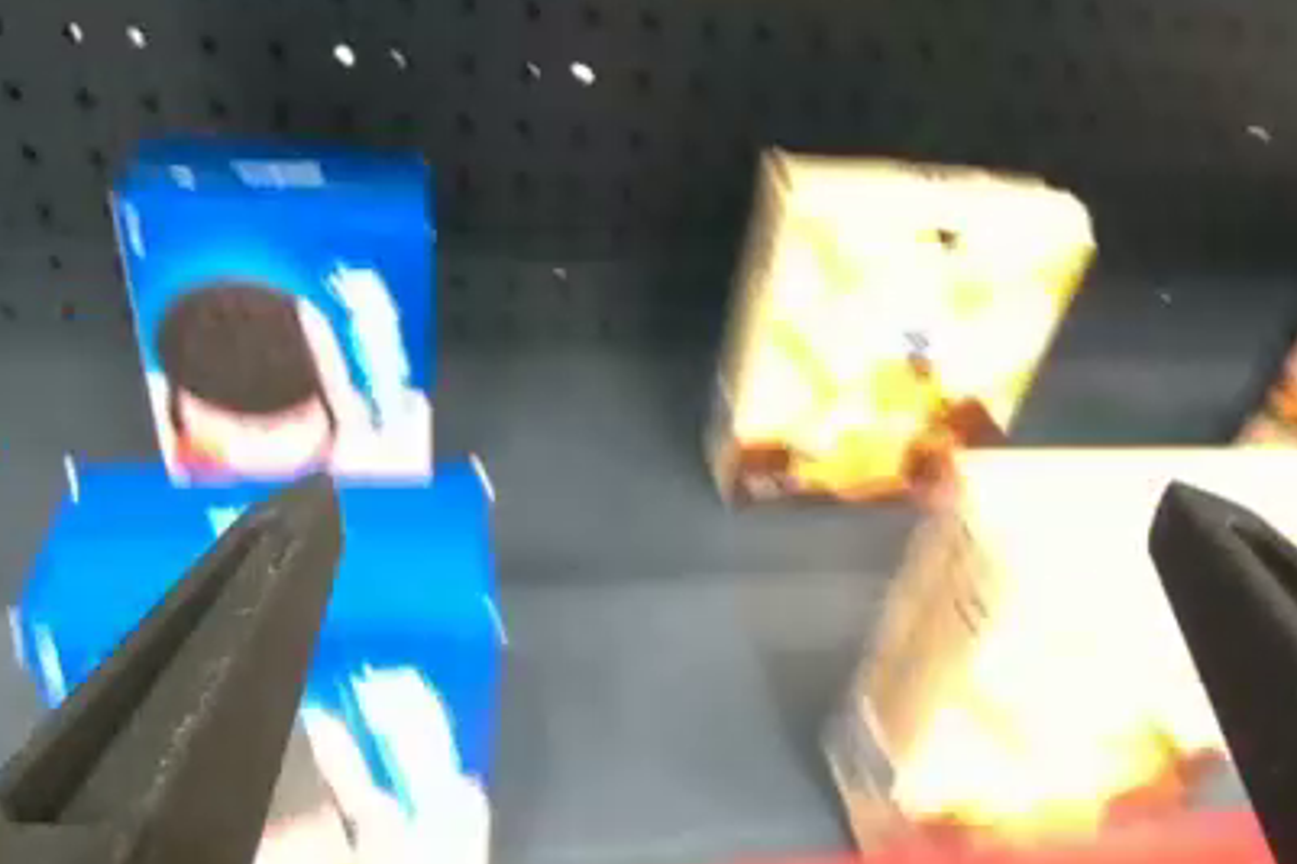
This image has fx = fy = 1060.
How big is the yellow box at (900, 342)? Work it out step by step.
Physical size ≈ 13.8 cm
Edges: (873, 496), (931, 167)
Size in pixels = √((931 − 873)² + (496 − 167)²) = 334 px
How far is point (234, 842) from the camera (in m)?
0.095
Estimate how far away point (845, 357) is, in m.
0.407
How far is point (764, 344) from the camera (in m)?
0.396
